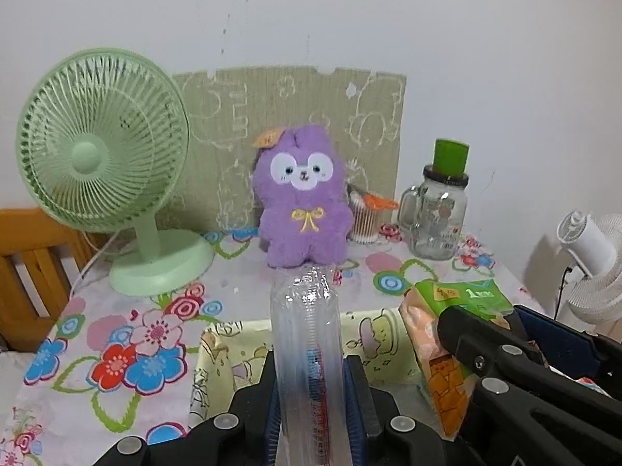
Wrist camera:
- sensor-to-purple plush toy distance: 43.0 centimeters
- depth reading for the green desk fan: 23.4 centimeters
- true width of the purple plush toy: 11.8 centimeters
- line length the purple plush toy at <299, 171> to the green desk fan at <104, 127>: 26.9 centimeters
